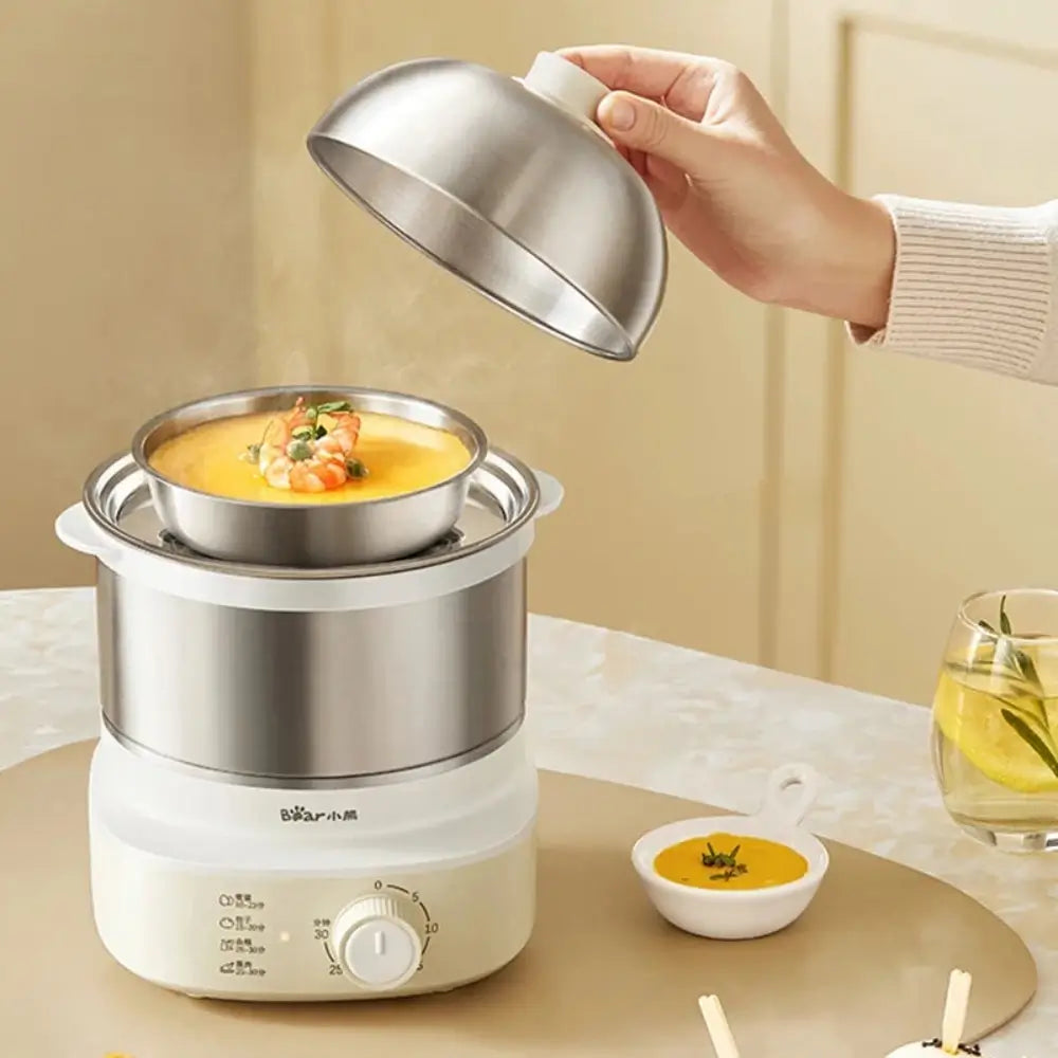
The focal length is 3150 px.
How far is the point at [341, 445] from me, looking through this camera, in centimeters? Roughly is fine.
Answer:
around 136 cm
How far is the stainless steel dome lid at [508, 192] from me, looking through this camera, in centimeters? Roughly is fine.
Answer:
around 120 cm
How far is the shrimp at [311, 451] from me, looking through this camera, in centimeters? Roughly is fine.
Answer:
around 135 cm
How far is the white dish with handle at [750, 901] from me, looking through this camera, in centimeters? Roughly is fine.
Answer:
around 139 cm
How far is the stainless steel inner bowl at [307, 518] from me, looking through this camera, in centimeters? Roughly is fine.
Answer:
around 128 cm
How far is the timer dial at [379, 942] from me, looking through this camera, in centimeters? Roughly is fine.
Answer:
around 131 cm
